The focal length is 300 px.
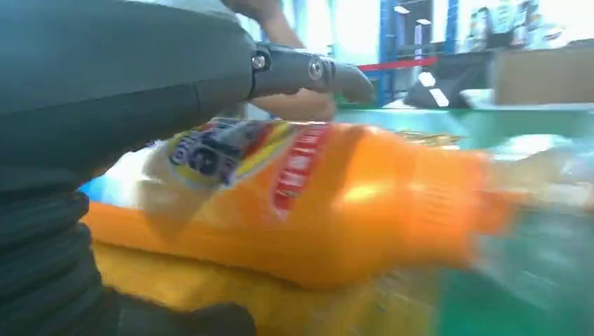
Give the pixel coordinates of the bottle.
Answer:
[314, 203]

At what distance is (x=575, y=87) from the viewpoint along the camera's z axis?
60.3 cm
